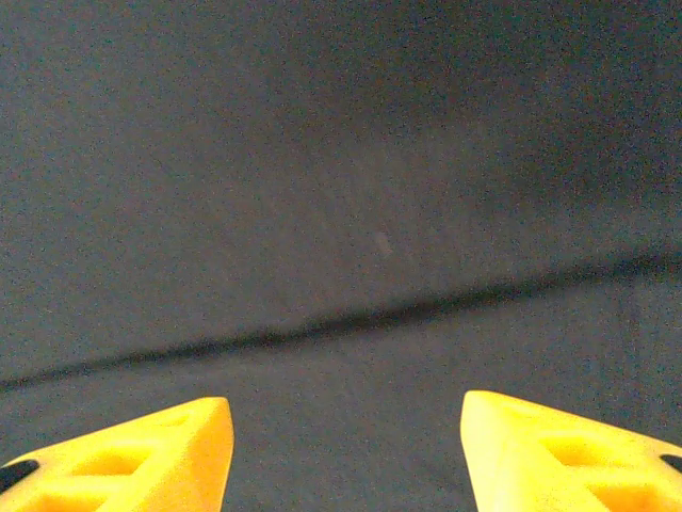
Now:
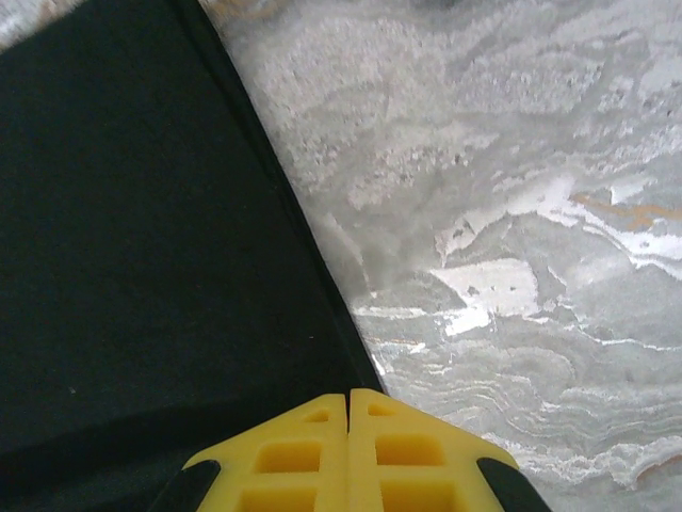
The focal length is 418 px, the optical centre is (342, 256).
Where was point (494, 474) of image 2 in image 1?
on the gripper
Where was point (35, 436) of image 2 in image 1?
[363, 301]
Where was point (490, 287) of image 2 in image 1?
out of view
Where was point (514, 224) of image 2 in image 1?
out of view
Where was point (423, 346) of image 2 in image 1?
out of view
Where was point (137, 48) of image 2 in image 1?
out of view
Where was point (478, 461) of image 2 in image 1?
on the gripper
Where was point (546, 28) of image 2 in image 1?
out of view
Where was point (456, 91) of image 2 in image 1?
out of view
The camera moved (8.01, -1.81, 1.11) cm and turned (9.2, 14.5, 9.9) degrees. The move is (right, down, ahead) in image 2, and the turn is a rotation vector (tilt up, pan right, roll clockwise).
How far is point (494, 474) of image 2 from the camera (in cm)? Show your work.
Match in image 1: it moves with the camera, so can't triangulate
Depth ≈ 5.9 cm
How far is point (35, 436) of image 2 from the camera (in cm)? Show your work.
Match in image 1: (363, 301)
Lens distortion: small
Without the rotation = (363, 301) rotated by (-9.2, -14.5, -9.9) degrees = (269, 377)
Disparity in x = 269 - 35 = 234 px
Pixels from centre = 269 - 342 = -73 px
Depth = (focal length * move right - pixels from centre * move ahead) / disparity = (418 * 8.01 - (-73) * 1.11) / 234 = (3348.18 - (-81.03)) / 234 = 3429.21 / 234 = 14.7 cm
